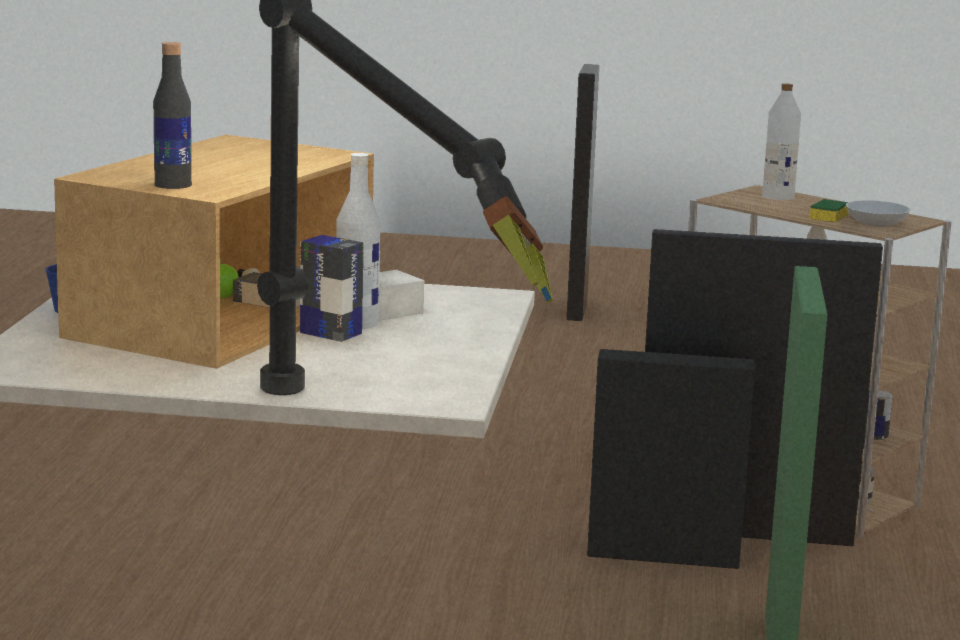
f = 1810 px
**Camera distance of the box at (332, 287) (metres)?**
3.06

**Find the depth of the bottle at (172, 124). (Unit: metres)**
2.89

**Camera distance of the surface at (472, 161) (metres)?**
2.60

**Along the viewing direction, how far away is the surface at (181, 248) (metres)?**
2.88

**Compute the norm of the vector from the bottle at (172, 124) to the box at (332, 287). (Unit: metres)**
0.39

